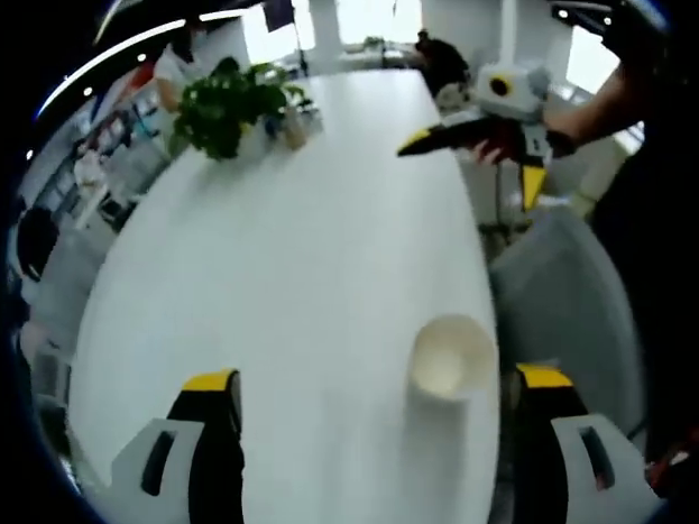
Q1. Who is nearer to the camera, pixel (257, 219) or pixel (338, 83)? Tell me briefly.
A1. That's pixel (257, 219).

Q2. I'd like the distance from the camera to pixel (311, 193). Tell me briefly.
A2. The depth is 47.7 cm.

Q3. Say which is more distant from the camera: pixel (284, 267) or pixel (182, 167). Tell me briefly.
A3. It's pixel (182, 167).

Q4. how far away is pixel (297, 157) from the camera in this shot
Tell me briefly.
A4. Its depth is about 58.2 cm.

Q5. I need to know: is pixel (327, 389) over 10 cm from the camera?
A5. yes

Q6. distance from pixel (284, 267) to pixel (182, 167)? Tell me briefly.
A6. Around 83.6 cm, point to point.

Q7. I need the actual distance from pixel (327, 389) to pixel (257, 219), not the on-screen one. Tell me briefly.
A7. approx 35.0 cm

